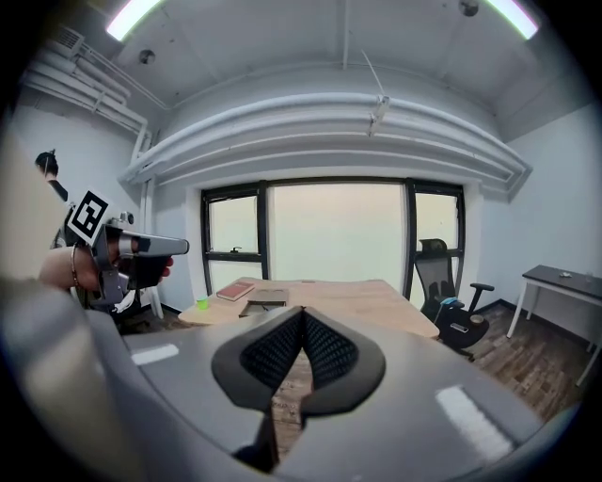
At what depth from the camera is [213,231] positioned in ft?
5.792

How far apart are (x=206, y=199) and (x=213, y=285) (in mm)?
1229

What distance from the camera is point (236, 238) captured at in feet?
5.635

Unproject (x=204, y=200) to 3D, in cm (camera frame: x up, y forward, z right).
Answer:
(51.1, 167.4, -134.5)

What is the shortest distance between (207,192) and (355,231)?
1964 mm

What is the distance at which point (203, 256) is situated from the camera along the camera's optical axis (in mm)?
1713

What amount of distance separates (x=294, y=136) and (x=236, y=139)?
499mm

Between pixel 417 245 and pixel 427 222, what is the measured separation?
12.05 inches

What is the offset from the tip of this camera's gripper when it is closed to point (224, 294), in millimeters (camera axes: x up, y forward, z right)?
(-350, 804, -564)

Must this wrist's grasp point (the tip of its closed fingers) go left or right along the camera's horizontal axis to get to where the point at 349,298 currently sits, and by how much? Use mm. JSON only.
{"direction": "right", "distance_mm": 317}

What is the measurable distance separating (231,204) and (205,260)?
0.856 metres

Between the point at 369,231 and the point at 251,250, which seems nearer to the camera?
the point at 369,231

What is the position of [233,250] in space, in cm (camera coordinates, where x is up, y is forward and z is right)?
(-16.2, 173.6, -90.7)

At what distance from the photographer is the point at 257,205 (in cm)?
156.0

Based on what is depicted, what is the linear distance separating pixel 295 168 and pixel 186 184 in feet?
4.557

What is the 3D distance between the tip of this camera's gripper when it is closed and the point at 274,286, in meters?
1.112

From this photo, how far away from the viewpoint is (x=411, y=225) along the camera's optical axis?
1.351m

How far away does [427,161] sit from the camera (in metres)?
1.048

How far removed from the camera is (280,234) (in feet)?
5.364

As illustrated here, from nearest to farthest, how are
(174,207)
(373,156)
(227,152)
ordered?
(373,156)
(227,152)
(174,207)

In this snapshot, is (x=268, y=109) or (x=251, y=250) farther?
(x=251, y=250)

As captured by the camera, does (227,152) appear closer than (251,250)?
Yes

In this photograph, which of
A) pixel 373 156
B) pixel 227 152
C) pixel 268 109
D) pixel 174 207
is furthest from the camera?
pixel 174 207

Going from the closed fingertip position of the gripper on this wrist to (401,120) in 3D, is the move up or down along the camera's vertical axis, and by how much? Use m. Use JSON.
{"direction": "up", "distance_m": 0.938}

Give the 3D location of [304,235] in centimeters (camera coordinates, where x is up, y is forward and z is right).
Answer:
(3.0, 159.6, 1.0)

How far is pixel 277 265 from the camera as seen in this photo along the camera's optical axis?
1670mm

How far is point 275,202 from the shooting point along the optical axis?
1.618m
